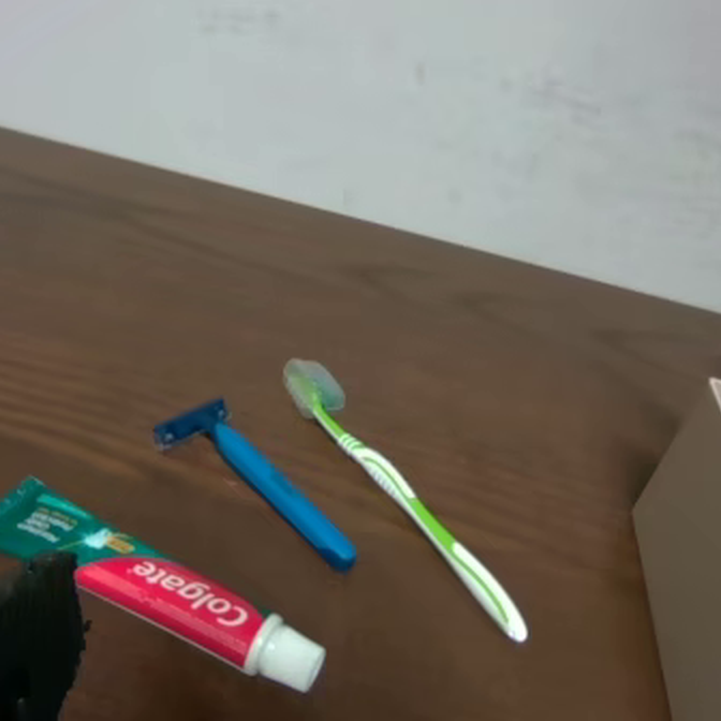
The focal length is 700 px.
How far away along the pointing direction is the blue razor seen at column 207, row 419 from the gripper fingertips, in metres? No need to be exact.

About 0.22 m.

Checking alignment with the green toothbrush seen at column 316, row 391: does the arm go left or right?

Left.

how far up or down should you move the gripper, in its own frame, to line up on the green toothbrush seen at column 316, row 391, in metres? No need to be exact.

0.12 m down.

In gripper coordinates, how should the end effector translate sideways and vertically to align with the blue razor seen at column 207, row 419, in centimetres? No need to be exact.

10 cm to the left and 12 cm down.

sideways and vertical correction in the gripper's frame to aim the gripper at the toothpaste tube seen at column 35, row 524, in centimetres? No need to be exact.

14 cm to the left and 11 cm down.

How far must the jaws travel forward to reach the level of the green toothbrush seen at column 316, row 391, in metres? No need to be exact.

About 0.26 m.

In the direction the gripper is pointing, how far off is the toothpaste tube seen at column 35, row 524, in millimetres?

About 142 mm.

